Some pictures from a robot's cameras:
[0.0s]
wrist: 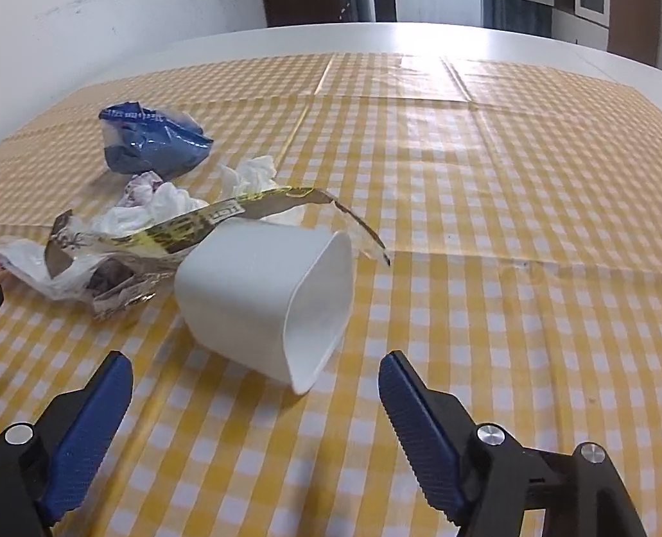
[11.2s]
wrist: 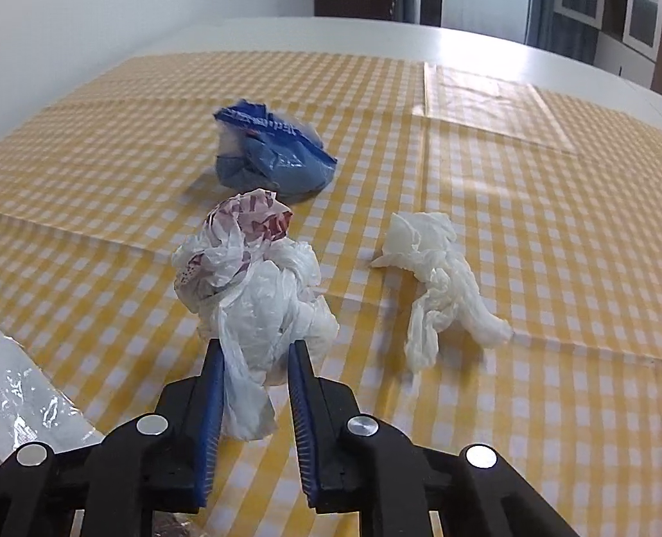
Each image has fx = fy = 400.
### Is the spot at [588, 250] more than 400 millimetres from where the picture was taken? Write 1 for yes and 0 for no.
0

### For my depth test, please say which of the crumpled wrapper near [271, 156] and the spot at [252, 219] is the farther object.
crumpled wrapper near [271, 156]

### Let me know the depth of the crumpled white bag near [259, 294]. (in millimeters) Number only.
126

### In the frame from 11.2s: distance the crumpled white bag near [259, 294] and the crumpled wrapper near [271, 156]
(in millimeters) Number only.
155

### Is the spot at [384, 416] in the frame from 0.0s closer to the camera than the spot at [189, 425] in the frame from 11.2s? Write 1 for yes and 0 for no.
0

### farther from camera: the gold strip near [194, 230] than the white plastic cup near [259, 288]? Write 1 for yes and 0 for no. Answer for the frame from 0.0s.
1

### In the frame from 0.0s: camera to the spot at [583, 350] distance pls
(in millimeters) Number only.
180

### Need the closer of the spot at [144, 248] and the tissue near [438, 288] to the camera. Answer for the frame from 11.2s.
tissue near [438, 288]

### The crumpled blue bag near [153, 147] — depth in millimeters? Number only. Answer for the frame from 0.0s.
296

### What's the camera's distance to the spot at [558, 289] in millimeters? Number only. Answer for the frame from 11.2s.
240

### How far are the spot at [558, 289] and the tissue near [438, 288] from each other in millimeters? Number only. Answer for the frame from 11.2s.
110

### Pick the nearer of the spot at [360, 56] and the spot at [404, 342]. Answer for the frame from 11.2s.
spot at [404, 342]

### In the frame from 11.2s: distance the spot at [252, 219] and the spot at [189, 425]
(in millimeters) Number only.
80

